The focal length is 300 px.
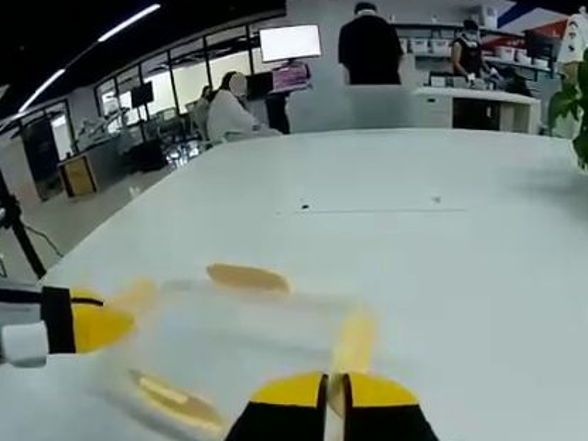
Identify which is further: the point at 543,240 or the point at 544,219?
the point at 544,219

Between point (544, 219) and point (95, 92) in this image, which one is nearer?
point (544, 219)

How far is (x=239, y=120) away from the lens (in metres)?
2.106

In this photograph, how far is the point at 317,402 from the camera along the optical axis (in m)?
0.082

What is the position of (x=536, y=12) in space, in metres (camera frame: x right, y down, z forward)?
(3.657, -3.422, 2.604)

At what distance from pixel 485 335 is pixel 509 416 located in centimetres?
8.1

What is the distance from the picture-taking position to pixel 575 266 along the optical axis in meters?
0.228

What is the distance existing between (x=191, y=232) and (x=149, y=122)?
15.304 feet

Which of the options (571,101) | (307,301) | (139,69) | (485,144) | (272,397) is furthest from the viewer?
(139,69)

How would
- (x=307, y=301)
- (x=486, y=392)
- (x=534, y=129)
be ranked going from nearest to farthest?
(x=486, y=392), (x=307, y=301), (x=534, y=129)

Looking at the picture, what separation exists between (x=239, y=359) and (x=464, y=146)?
759 millimetres

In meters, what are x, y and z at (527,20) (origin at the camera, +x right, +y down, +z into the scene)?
(3.479, -3.223, 2.730)

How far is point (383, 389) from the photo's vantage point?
0.288 ft

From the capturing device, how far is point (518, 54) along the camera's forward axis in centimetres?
295.3

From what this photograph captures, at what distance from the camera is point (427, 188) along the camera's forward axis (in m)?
0.475

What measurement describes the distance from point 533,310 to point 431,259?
0.131 meters

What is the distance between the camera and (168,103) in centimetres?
467.9

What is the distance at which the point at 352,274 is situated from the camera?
309 mm

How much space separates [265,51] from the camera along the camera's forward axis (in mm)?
2344

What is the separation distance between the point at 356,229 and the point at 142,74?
5.767m

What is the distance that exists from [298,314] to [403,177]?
388 millimetres

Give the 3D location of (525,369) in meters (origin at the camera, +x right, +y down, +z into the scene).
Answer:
(0.176, 0.117, 0.157)
